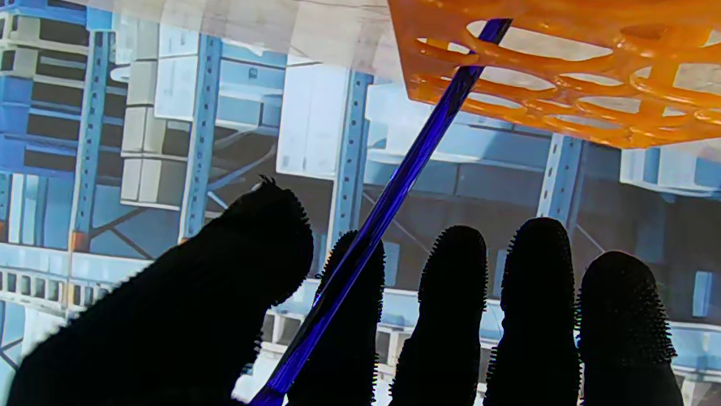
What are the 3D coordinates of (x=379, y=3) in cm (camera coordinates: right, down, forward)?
(1.1, -10.6, 24.8)

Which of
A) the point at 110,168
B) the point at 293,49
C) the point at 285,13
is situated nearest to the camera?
the point at 285,13

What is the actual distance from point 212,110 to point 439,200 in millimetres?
244

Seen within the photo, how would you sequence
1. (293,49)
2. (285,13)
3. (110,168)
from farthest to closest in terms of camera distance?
(110,168) → (293,49) → (285,13)

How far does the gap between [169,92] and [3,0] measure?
0.167m

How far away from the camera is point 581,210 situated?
0.470 m

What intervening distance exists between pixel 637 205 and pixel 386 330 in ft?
1.039

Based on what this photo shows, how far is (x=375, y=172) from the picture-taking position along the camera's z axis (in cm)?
46.7

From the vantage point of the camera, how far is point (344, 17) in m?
0.288

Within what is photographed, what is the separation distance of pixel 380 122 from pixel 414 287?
176mm

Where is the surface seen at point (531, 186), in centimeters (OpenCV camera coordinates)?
(18.7, -1.8, 46.9)

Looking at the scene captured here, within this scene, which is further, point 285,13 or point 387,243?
point 387,243

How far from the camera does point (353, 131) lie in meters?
0.466

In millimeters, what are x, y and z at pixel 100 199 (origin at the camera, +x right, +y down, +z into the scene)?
(-247, -2, 456)

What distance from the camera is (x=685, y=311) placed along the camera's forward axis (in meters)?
0.482

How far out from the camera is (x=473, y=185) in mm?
469

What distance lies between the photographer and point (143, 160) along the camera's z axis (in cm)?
45.9

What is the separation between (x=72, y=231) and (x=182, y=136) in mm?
138

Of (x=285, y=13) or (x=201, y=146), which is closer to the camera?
(x=285, y=13)

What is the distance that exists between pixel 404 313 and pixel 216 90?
293 millimetres

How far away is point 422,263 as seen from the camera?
46.6 cm

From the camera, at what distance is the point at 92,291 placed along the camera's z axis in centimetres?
45.3
